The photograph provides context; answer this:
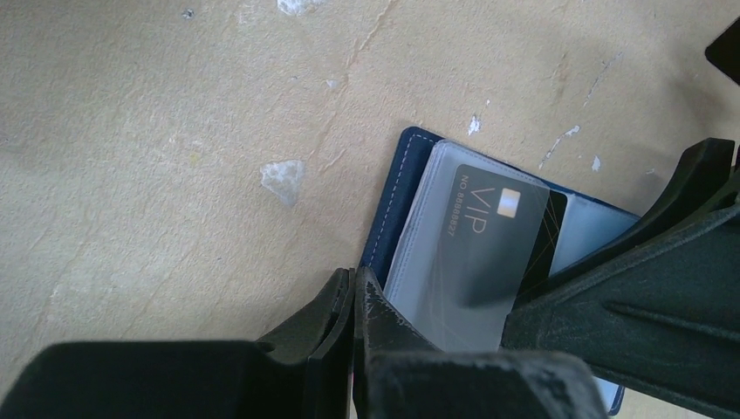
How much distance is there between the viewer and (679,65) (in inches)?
7.74

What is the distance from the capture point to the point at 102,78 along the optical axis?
0.124 metres

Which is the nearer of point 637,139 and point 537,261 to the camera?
point 537,261

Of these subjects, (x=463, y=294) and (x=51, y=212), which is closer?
(x=51, y=212)

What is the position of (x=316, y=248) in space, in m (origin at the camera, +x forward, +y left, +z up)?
(0.149, 0.024, -0.014)

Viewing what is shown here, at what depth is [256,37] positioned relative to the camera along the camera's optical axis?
5.39 inches

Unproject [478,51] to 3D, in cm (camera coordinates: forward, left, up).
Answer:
(16.3, -4.5, 7.0)

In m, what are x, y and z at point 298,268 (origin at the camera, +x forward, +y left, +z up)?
(0.148, 0.030, -0.022)

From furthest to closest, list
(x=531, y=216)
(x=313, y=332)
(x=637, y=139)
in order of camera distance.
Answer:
(x=637, y=139) > (x=531, y=216) > (x=313, y=332)

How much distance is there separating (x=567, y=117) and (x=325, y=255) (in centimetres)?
13.2

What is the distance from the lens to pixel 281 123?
5.58 inches

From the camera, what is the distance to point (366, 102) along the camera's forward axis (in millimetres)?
150

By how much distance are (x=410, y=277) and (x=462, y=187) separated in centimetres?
4.2

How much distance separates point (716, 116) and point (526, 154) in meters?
0.127

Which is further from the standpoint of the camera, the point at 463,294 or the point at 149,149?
the point at 463,294

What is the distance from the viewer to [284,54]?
0.460 ft

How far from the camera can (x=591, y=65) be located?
7.09 inches

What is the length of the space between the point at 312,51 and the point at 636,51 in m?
0.164

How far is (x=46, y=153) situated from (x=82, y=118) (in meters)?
0.016

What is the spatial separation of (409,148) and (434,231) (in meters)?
0.035

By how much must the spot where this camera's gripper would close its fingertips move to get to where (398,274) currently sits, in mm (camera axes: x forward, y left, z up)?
(4, -17, 0)

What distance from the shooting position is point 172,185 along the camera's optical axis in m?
0.133

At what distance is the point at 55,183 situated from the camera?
4.83 inches

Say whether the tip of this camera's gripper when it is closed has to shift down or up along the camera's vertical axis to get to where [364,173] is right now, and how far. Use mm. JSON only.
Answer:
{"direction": "up", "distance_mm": 41}

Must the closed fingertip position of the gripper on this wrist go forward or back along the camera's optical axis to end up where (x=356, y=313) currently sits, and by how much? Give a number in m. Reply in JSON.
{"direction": "back", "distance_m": 0.053}

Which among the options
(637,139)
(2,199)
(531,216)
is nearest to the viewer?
(2,199)

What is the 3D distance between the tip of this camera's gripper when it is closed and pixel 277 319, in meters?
0.035
